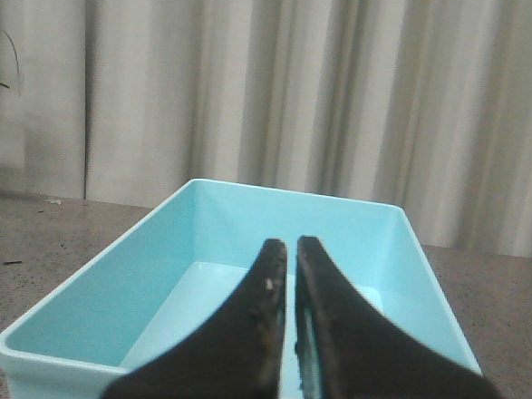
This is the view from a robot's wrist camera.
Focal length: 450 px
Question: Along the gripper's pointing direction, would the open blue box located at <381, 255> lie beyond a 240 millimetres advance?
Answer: yes

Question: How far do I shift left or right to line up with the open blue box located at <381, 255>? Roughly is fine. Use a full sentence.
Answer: The sideways correction needed to align the end effector with the open blue box located at <381, 255> is 105 millimetres right.

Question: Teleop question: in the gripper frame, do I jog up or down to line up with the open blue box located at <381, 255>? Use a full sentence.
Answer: In the gripper's own frame, the vertical direction toward the open blue box located at <381, 255> is down.

